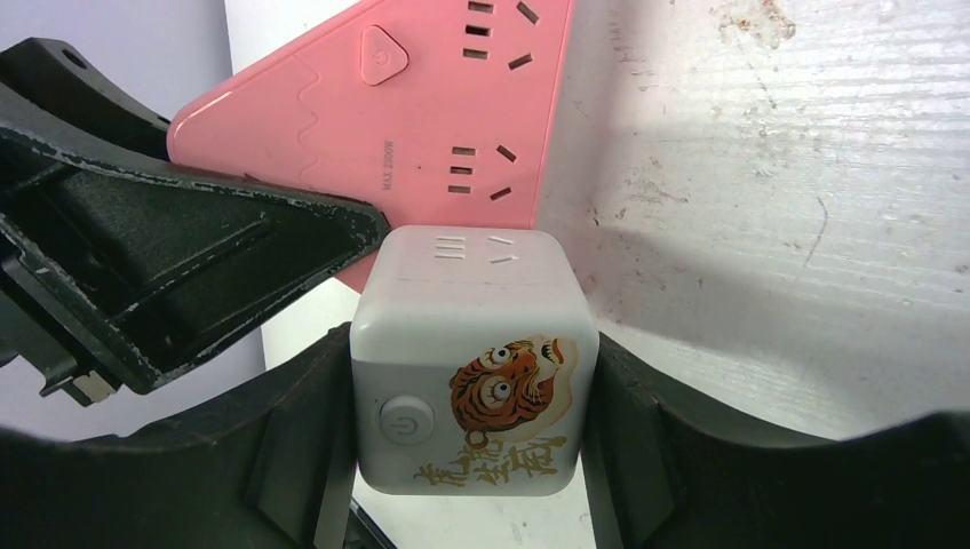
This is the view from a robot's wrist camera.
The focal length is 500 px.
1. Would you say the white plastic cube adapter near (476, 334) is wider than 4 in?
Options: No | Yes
No
